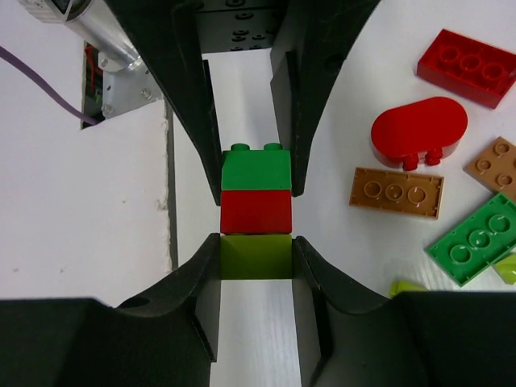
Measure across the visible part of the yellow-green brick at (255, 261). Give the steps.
Physical size: about 1.9 cm
Edge pixels: (255, 235), (255, 279)
Size in pixels = 279 - 235 = 44 px
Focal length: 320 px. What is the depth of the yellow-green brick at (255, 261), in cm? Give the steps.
Distance = focal length * physical size / size in pixels = 320 * 1.9 / 44 = 13.8 cm
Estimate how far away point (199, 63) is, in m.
0.107
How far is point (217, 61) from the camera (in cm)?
34.4
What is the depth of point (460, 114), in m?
0.215
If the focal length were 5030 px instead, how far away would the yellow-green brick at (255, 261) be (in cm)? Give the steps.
Distance = focal length * physical size / size in pixels = 5030 * 1.9 / 44 = 217.2 cm
